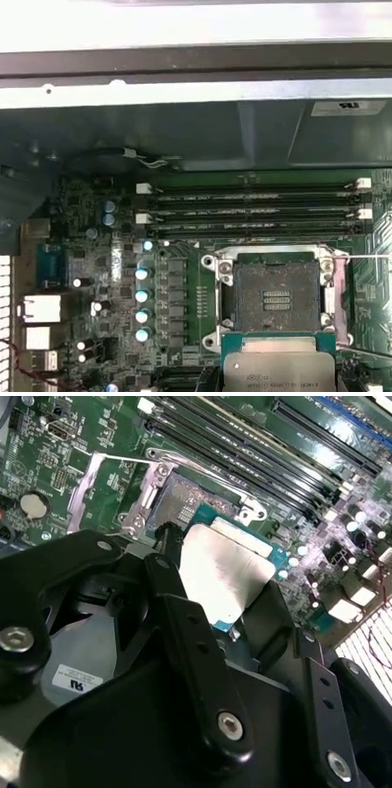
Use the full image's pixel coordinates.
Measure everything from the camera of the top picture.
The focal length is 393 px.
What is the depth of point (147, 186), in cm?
26.2
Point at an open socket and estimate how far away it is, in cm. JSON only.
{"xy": [276, 299], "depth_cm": 27.1}
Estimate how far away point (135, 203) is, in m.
0.265
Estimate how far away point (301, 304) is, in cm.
27.0
